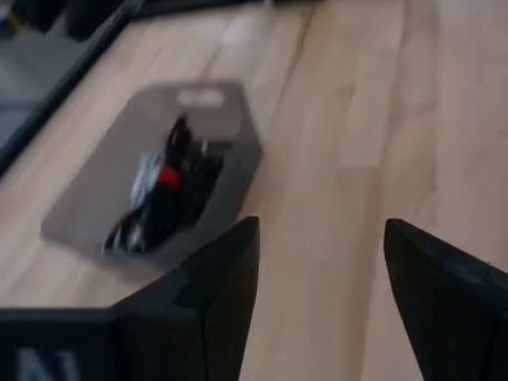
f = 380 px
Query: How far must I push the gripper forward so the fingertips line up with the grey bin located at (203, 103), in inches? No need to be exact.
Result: I'd say 12 in.
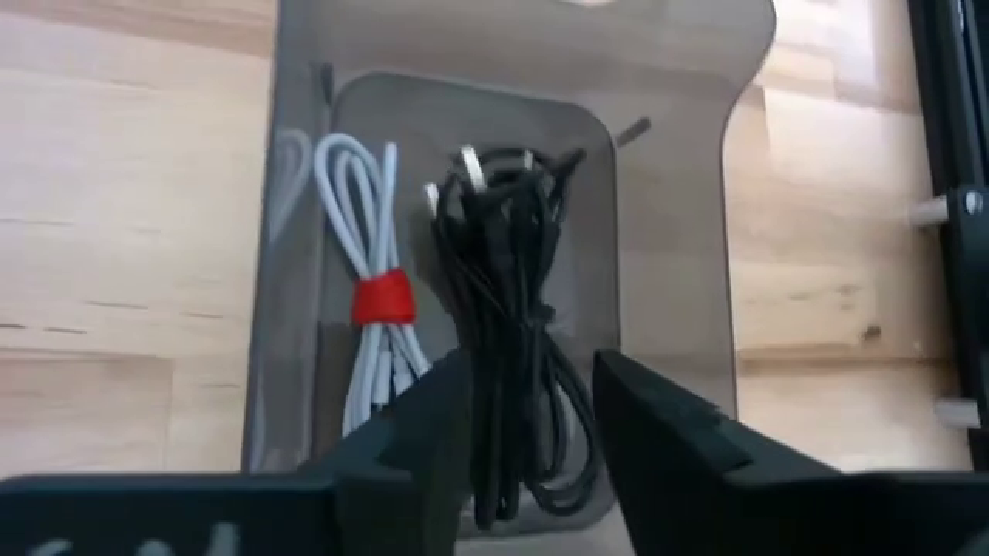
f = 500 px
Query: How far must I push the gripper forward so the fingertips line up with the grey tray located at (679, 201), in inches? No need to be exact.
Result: I'd say 5 in.
